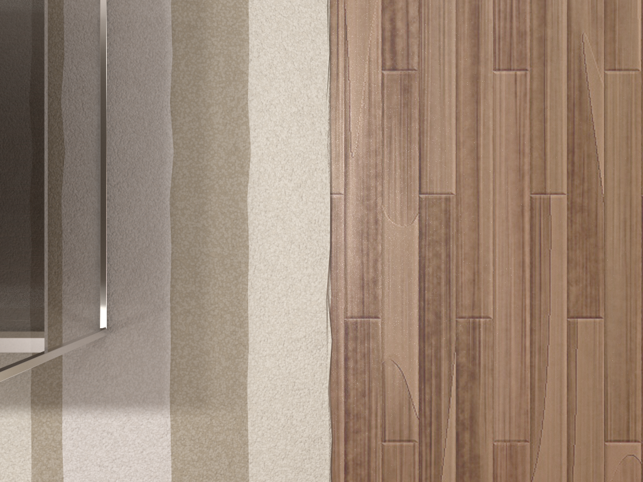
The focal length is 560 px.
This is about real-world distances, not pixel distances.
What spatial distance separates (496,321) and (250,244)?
0.59 meters

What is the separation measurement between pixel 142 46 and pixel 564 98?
0.98 metres

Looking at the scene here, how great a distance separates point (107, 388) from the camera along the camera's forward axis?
128cm

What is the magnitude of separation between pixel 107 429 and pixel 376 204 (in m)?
0.81

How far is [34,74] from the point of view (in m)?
1.02

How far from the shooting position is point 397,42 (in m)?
1.29

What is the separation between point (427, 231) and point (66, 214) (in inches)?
32.8

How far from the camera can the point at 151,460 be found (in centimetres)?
128

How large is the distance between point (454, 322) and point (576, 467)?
440mm

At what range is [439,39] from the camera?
1.29 meters

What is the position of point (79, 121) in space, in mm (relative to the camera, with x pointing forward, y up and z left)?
(1279, 275, 556)

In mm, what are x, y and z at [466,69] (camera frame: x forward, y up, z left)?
(1287, 396, -336)

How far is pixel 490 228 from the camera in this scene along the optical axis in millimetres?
1288

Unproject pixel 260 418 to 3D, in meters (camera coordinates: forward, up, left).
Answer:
(1.28, -0.41, 0.14)

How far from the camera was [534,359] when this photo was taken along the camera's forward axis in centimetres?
129

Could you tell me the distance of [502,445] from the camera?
129cm

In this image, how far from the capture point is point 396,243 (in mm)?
1287

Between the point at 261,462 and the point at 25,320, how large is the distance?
1.97 feet
